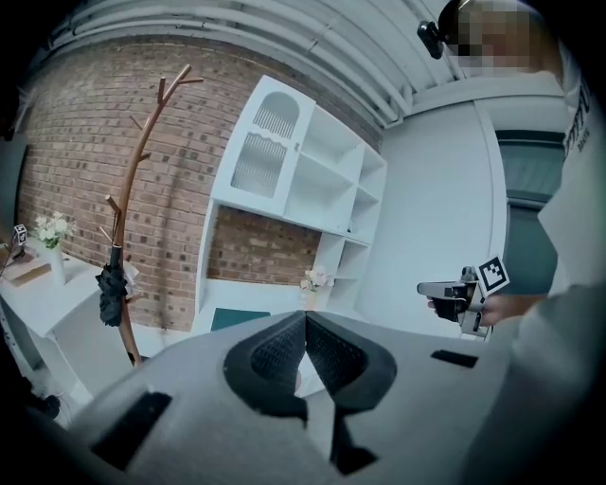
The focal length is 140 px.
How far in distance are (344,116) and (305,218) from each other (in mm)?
1076

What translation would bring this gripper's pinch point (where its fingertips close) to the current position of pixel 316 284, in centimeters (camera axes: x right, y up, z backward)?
(8.6, -20.6, -73.6)

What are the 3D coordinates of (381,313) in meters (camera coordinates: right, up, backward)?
(0.676, -0.603, -1.049)

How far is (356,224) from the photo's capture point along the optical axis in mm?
1061

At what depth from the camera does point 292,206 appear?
886 mm

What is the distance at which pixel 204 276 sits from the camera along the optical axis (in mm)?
680

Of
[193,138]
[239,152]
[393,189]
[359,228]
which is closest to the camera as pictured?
[239,152]

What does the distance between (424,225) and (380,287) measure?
24.45 inches

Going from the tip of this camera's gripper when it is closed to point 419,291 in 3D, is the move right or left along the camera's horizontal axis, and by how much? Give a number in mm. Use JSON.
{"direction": "right", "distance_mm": 262}

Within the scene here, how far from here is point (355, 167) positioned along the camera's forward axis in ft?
2.671

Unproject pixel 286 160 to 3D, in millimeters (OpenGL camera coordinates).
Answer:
(-64, 354, -571)

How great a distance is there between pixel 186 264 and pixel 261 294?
501 millimetres

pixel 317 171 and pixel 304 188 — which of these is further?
pixel 304 188

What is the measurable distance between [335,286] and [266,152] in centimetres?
107.5

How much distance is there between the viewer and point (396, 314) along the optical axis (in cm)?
94.0

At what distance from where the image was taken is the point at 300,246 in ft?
3.467

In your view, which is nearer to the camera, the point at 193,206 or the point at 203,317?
the point at 203,317

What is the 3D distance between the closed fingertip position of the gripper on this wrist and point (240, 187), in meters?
0.548

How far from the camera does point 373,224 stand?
957mm

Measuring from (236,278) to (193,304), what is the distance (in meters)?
0.341

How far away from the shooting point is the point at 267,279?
981 mm

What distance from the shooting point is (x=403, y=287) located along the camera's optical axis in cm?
94.7

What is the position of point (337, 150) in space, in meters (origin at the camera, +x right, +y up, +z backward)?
(0.267, 0.677, -0.932)

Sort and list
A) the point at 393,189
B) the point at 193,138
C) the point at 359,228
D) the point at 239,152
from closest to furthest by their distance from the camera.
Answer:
the point at 239,152 → the point at 193,138 → the point at 359,228 → the point at 393,189

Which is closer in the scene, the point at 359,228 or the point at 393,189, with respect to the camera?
the point at 359,228

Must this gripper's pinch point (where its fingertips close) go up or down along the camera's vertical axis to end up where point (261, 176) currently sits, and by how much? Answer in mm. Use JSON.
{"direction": "up", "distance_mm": 323}

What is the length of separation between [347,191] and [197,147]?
93.5 cm
